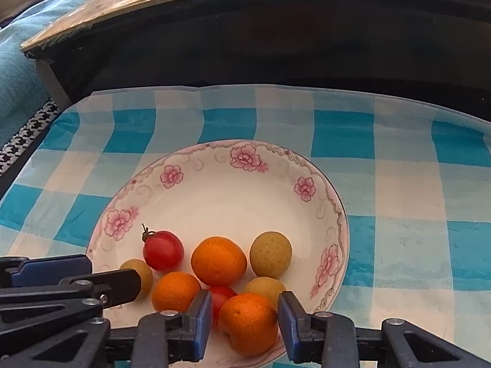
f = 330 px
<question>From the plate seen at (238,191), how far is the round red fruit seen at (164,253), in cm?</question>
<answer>Roughly 7.7 centimeters.</answer>
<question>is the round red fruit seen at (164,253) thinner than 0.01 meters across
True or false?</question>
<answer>False.</answer>
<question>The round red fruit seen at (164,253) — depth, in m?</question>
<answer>Roughly 0.218 meters.</answer>
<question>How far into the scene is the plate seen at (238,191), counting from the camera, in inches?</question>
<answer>Roughly 10.1 inches.</answer>
